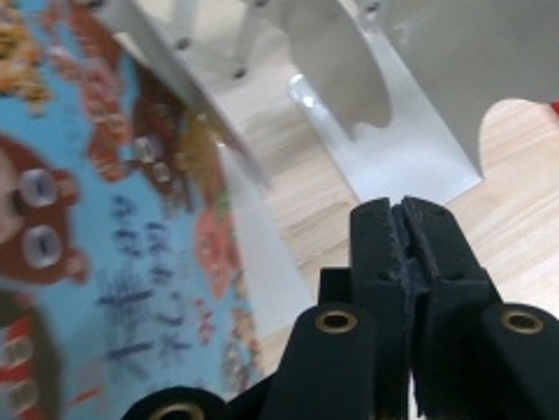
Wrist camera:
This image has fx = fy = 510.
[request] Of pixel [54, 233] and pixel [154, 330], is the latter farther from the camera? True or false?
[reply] True
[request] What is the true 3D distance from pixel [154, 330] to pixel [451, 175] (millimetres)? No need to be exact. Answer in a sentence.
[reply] That's roughly 230mm.
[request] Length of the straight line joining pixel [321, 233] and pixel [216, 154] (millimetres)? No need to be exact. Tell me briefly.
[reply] Estimated: 89mm.
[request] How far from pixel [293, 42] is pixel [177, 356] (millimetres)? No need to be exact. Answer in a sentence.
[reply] That's roughly 199mm.
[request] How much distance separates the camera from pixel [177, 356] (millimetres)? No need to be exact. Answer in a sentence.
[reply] The depth is 214mm.
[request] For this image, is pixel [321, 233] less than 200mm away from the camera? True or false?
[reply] False
